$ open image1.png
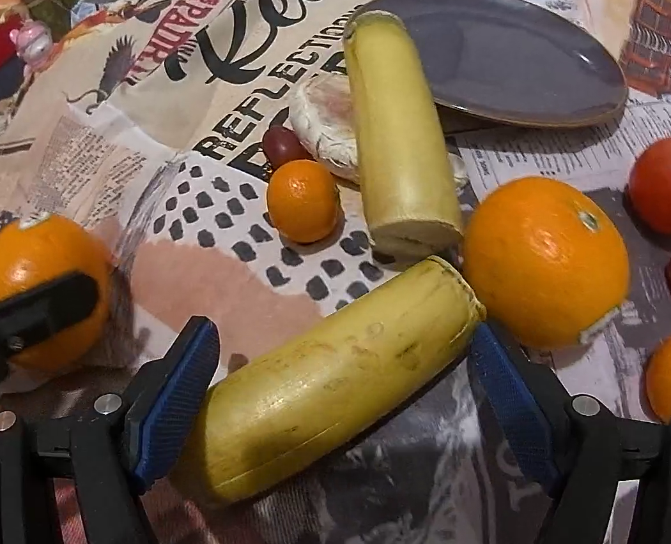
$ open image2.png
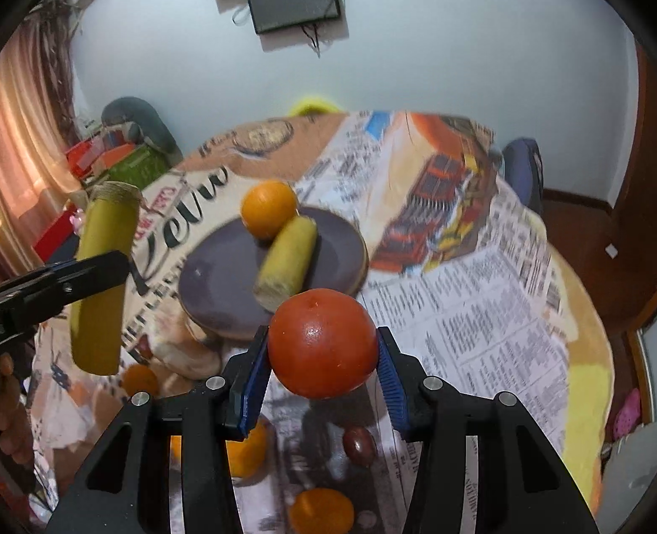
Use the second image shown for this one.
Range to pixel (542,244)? ~22.5 cm.
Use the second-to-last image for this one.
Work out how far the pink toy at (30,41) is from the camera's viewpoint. ~57.0 cm.
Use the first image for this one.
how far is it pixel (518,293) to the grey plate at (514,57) ~19.8 cm.
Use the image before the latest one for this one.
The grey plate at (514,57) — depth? ~21.9 cm.
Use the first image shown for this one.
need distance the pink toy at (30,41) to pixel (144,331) ~90.3 cm.
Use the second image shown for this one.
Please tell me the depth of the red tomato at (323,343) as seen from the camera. ~9.0 cm.
